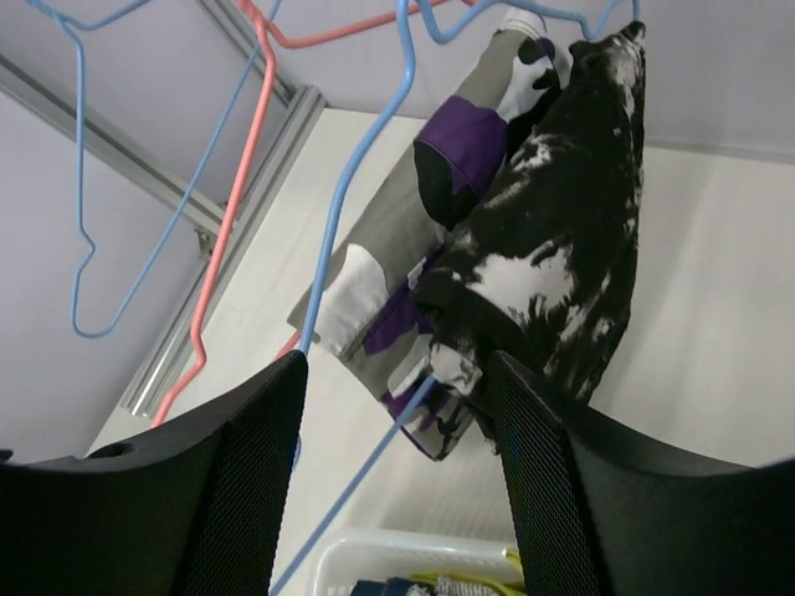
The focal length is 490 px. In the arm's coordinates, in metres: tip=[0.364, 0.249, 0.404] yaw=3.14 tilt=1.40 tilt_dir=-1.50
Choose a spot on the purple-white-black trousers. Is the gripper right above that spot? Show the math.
Purple-white-black trousers: at (463, 155)
Spot straight below the gripper: (568, 496)
Gap right in the image ~ 0.003 m
Gap up in the image ~ 0.169 m
Image right, in the arm's axes = (cos(yaw), sin(yaw)) = (cos(3.14), sin(3.14)) = (-1.000, 0.002)
Image up, in the arm's axes = (-sin(yaw), cos(yaw)) = (-0.002, -1.000)
Move = gap right * image right + gap up * image up = 0.003 * (-1.000, 0.002) + 0.169 * (-0.002, -1.000) = (-0.003, -0.169) m
Target = tip + move = (0.364, 0.249) + (-0.003, -0.169) = (0.361, 0.080) m
Length of the move = sqrt((-0.003)**2 + (-0.169)**2) = 0.169 m
Lined up (within 0.02 m)? 0.169 >= 0.02, so no
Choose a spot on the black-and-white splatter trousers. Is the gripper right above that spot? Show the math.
Black-and-white splatter trousers: at (578, 236)
Spot straight below the gripper: (568, 496)
Gap right in the image ~ 0.058 m
Gap up in the image ~ 0.099 m
Image right, in the arm's axes = (cos(yaw), sin(yaw)) = (cos(3.14), sin(3.14)) = (-1.000, 0.002)
Image up, in the arm's axes = (-sin(yaw), cos(yaw)) = (-0.002, -1.000)
Move = gap right * image right + gap up * image up = 0.058 * (-1.000, 0.002) + 0.099 * (-0.002, -1.000) = (-0.058, -0.099) m
Target = tip + move = (0.364, 0.249) + (-0.058, -0.099) = (0.306, 0.150) m
Length of the move = sqrt((-0.058)**2 + (-0.099)**2) = 0.115 m
Lined up (within 0.02 m)? 0.115 >= 0.02, so no
